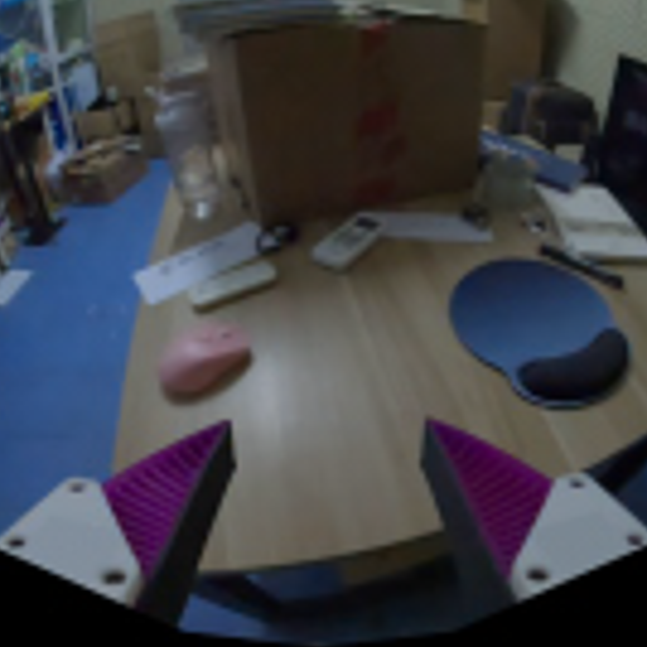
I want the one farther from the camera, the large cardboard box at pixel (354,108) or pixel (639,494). Pixel (639,494).
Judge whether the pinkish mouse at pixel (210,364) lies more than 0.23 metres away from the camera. Yes.
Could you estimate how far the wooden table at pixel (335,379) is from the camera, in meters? Roughly 0.438 metres.
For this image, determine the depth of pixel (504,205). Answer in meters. Roughly 0.674 metres.
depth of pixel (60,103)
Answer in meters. Roughly 2.404 metres.
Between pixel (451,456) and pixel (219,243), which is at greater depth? Pixel (219,243).
